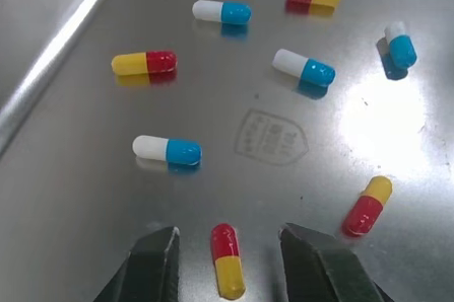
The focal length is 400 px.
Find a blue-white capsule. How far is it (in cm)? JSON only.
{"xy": [178, 151], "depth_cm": 12.5}
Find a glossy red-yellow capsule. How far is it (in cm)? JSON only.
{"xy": [225, 251], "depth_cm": 11.2}
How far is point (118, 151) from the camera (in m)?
0.130
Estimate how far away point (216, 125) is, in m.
0.134
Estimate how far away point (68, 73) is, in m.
0.145
